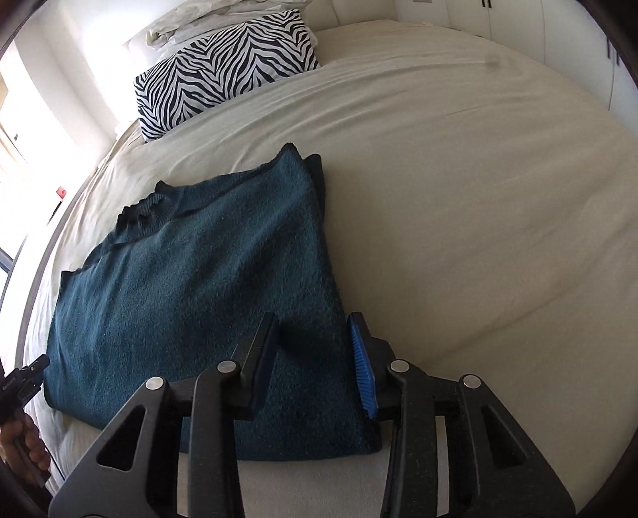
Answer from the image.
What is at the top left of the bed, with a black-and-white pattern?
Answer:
A zebra-print pillow
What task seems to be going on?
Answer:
Folding a dark teal garment or cloth
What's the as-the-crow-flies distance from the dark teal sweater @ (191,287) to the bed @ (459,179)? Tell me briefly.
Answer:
~0.233 meters
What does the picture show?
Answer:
A black two-fingered gripper is over a dark teal garment or cloth lying on a bed with pale bedding, with a zebra-print pillow behind it and another gripper held by a hand at the left edge.
